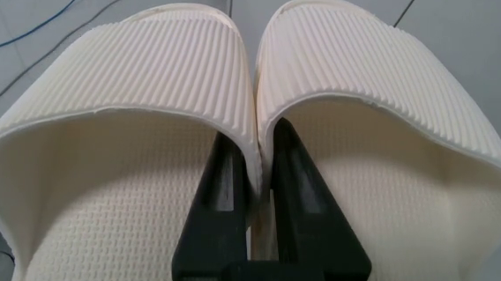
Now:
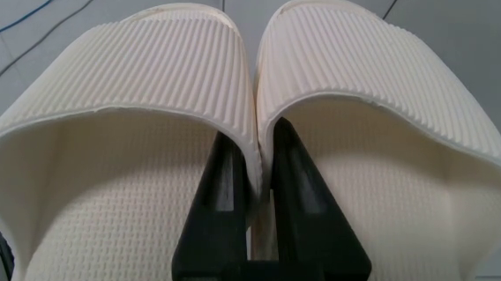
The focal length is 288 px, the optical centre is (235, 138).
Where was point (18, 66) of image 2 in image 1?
[30, 74]
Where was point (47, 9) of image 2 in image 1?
[59, 19]
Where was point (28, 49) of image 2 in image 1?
[40, 58]
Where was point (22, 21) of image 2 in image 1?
[35, 31]
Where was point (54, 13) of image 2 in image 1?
[65, 23]
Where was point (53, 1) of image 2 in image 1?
[65, 11]
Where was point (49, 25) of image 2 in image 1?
[61, 35]
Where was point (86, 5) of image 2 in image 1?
[97, 16]
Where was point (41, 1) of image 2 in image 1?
[53, 12]
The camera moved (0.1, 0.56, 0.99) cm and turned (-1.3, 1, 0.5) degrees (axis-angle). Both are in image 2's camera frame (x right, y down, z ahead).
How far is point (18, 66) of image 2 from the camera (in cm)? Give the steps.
In image 1: (30, 74)
Lens distortion: small
Corrected for the turn = (30, 74) rotated by (1.3, -1, -0.5) degrees = (21, 68)
Parallax in x = 21 − 18 = 3 px, too small to triangulate
Depth ≈ 85.8 cm
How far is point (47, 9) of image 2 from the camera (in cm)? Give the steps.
In image 1: (59, 19)
Lens distortion: small
Corrected for the turn = (59, 19) rotated by (1.3, -1, -0.5) degrees = (49, 12)
Parallax in y = 12 − 9 = 3 px, too small to triangulate
Depth ≈ 94.2 cm
